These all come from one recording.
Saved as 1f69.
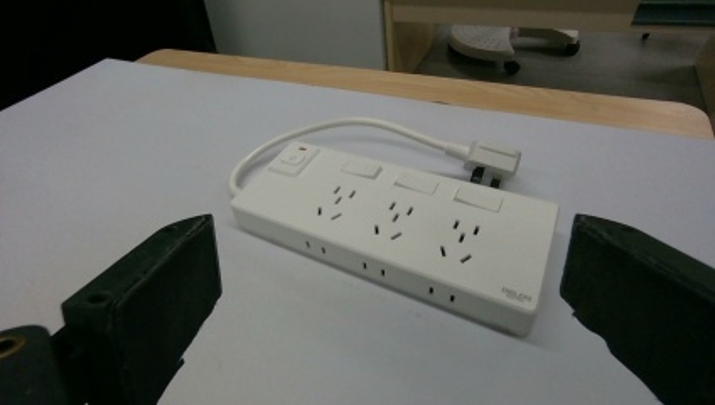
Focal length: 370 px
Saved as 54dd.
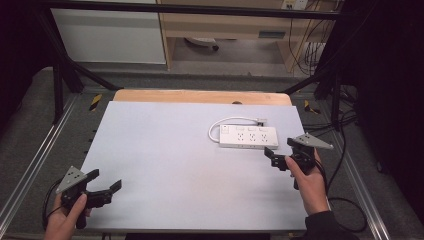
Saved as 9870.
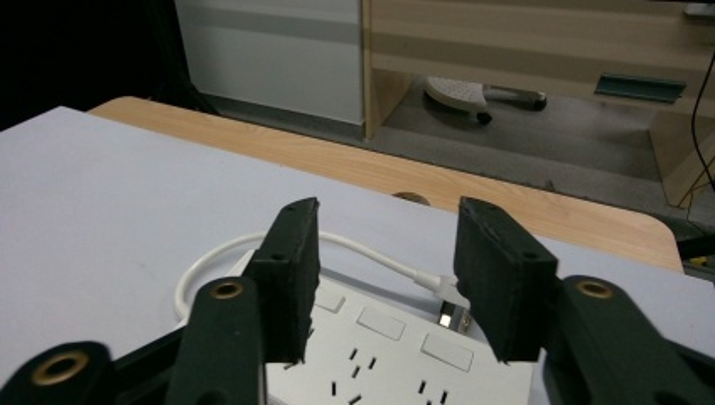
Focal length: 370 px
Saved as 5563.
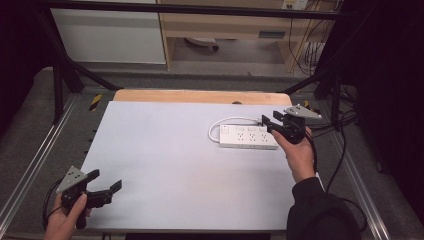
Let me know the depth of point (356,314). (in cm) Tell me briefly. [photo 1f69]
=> The depth of point (356,314) is 22.2 centimeters.
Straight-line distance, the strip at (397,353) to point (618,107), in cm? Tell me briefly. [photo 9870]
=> Measured point to point, the strip at (397,353) and point (618,107) are 224.3 centimeters apart.
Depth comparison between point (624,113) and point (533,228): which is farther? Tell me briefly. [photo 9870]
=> From the camera's viewpoint, the farther of point (624,113) and point (533,228) is point (624,113).
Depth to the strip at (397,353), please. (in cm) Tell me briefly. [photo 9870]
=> From where the picture was taken, the strip at (397,353) is about 22.2 centimeters away.
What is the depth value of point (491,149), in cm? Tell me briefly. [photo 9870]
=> The z-distance from the camera to point (491,149) is 162.7 centimeters.
